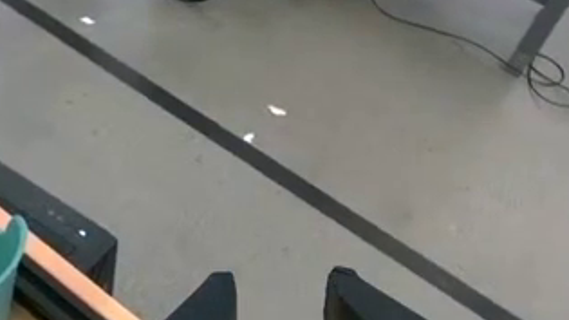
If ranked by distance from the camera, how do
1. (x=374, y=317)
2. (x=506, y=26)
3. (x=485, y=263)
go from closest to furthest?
1. (x=374, y=317)
2. (x=485, y=263)
3. (x=506, y=26)

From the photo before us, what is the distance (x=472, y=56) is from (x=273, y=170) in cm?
121.4

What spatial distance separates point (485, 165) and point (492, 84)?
51.5 centimetres

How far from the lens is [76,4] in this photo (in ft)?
6.534

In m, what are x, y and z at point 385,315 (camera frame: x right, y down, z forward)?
(0.015, 0.023, 0.086)

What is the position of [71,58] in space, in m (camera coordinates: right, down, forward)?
(-0.668, -0.315, 1.789)

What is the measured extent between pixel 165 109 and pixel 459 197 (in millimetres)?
941

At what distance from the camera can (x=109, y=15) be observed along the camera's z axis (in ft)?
6.555

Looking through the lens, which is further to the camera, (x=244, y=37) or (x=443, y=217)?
(x=244, y=37)

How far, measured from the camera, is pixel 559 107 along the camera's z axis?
240.8cm

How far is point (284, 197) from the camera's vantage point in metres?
1.628

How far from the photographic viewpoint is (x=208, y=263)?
1405mm

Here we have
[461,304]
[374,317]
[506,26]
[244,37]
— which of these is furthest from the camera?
[506,26]

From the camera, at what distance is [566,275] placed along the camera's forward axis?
1.751 metres

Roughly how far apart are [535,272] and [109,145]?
125.9 cm

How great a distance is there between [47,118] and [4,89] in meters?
0.169

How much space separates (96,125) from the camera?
162.0cm

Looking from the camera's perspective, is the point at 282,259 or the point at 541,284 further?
the point at 541,284

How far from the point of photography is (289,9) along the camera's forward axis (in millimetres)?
2348

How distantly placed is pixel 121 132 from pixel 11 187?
2.699 ft

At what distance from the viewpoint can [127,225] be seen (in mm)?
1413

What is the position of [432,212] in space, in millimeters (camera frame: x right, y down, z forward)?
(431, 157, 1771)
